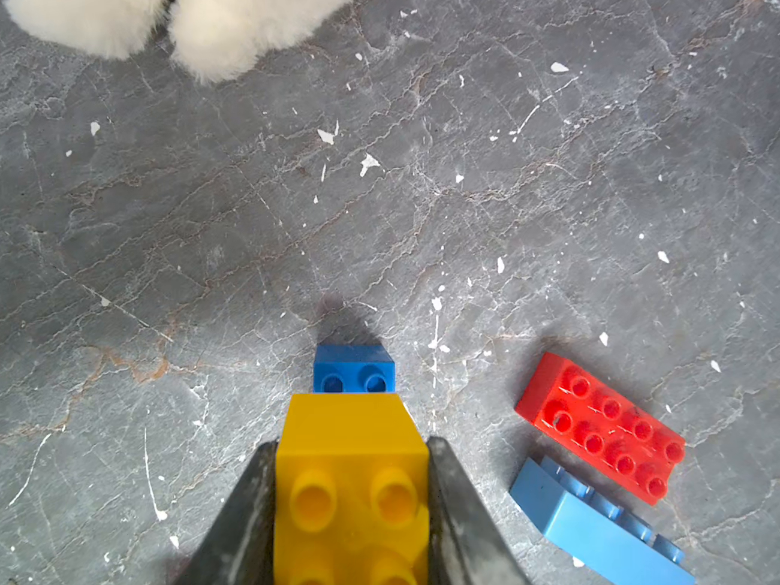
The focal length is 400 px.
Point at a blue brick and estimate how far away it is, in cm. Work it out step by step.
Pixel: (579, 520)
Endpoints: (585, 564), (622, 509)
Apparent size = √((622 − 585)² + (564 − 509)²) = 66 px
Real size ≈ 2.7 cm
Depth = focal length × real size / apparent size = 400 × 2.7 / 66 = 16.4 cm
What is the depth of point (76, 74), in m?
0.197
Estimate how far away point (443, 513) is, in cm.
7.2
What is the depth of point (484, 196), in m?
0.204
